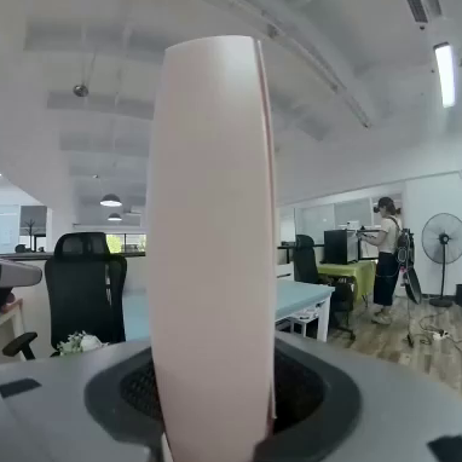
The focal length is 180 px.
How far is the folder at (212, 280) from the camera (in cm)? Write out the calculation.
True span ≈ 5.1 cm
Edges: (148, 282), (275, 280)
Span in the image = √((275 − 148)² + (282 − 280)²) = 127 px
Depth = focal length × true span ÷ span in the image = 180 × 5.1 ÷ 127 = 7.2 cm
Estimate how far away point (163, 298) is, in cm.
6.9
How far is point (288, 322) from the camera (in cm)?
145.9
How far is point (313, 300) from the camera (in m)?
0.958
